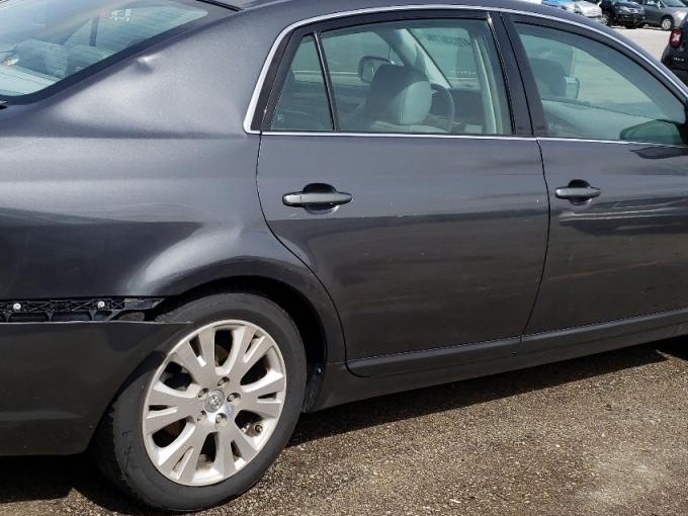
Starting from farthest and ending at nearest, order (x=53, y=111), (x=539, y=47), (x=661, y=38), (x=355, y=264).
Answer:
(x=661, y=38) > (x=539, y=47) > (x=355, y=264) > (x=53, y=111)

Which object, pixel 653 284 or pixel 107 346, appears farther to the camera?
pixel 653 284

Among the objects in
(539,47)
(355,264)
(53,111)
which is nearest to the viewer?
(53,111)

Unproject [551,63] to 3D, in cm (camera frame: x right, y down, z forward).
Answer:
(82, -77, 430)

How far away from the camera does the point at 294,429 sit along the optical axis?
4.03 metres

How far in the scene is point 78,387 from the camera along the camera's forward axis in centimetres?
296

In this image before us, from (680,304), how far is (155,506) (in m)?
2.60

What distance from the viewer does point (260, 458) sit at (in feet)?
11.2

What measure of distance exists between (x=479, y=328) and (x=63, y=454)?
1.60 m

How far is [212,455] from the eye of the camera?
131 inches

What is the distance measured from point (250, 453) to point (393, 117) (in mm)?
1247

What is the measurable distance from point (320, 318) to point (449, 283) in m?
0.56

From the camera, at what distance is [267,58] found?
11.2ft

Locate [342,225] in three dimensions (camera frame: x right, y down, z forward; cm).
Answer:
(-1, -11, 343)

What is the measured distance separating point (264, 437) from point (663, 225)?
79.6 inches

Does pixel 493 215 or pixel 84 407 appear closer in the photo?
pixel 84 407

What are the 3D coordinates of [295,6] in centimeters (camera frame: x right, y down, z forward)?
(-16, -84, 356)

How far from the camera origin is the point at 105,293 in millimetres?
2932

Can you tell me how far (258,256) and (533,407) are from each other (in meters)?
1.84

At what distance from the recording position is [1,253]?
276 centimetres

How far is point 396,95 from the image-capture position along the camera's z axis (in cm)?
377

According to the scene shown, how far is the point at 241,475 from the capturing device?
339cm

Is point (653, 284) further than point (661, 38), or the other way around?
point (661, 38)
